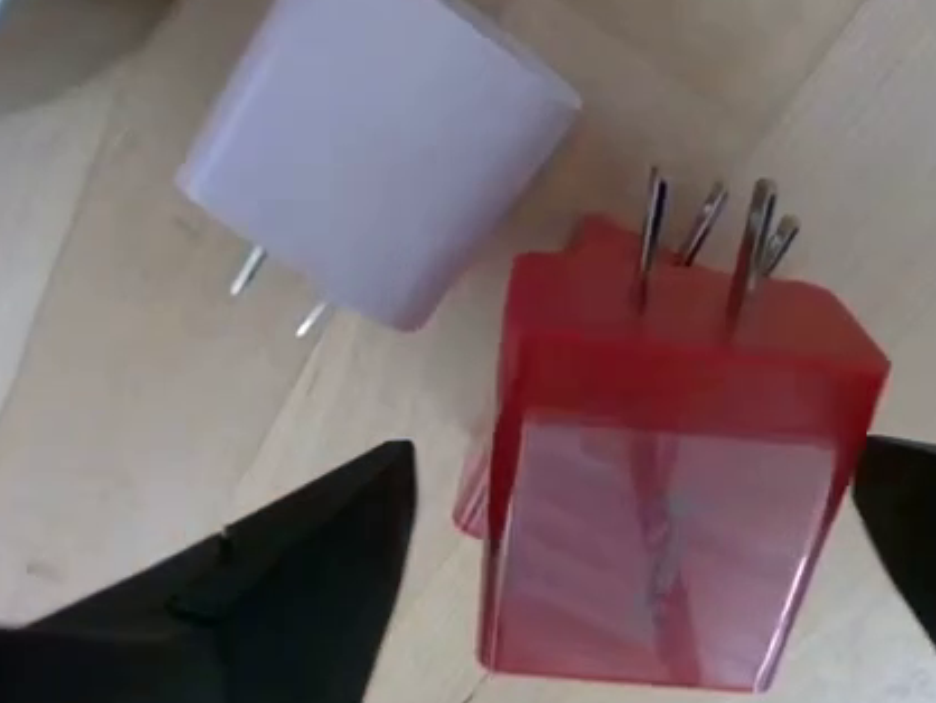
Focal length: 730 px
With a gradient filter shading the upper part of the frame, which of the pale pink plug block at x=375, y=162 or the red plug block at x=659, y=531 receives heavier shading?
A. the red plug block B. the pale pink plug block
B. the pale pink plug block
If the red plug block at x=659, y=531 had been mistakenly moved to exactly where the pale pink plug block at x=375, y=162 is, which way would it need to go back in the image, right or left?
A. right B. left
A. right
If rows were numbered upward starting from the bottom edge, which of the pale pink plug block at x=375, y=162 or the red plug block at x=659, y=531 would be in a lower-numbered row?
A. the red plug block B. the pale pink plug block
A. the red plug block
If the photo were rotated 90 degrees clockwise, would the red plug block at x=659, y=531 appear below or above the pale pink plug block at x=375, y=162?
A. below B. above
A. below
